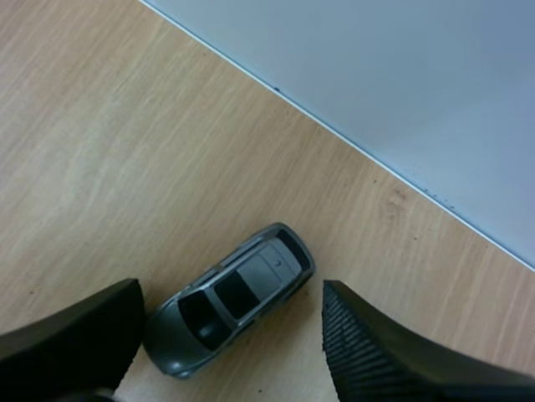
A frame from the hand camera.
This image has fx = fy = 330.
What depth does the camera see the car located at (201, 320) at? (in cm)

Approximately 10.6 centimetres.

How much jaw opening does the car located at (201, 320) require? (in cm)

Approximately 2.4 centimetres.

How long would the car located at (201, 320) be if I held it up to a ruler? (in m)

Approximately 0.067 metres.

